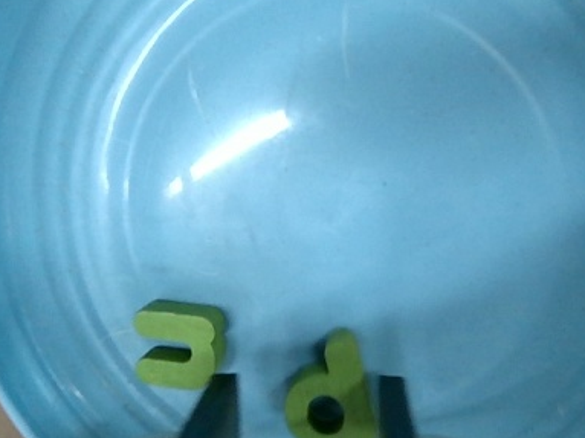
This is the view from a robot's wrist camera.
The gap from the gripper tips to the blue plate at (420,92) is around 3.8 inches.
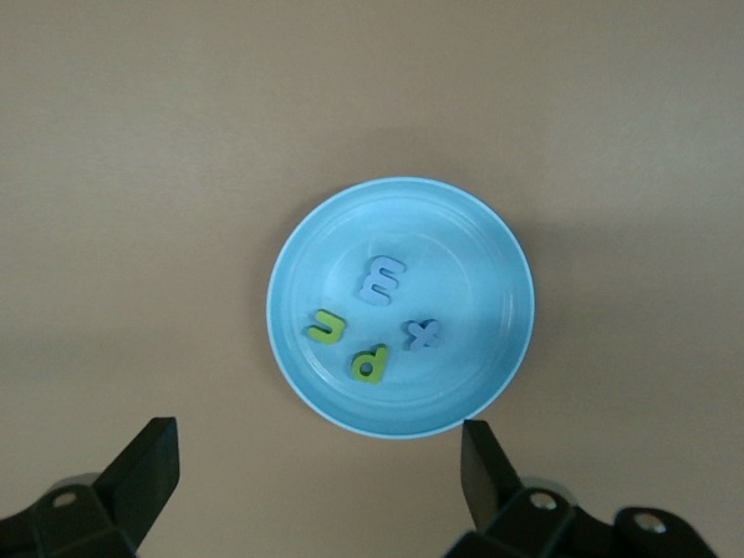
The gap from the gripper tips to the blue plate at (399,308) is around 8.8 inches.
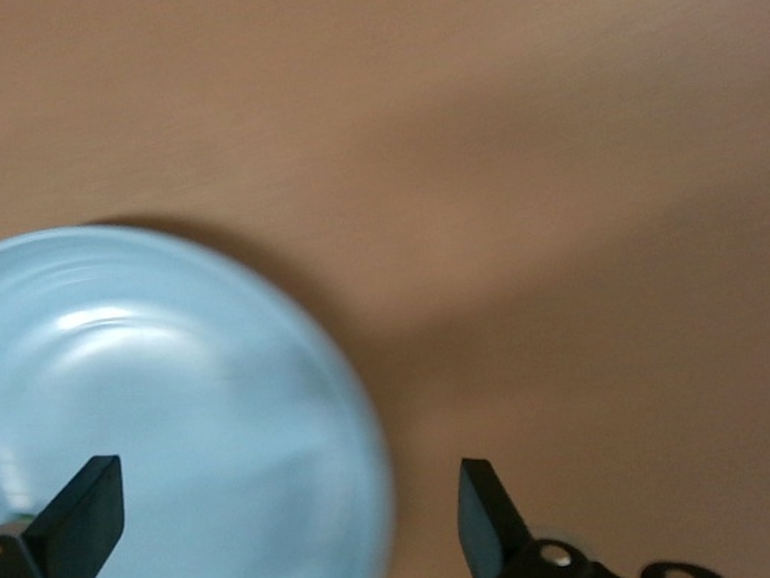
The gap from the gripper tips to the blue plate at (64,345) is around 4.4 inches.
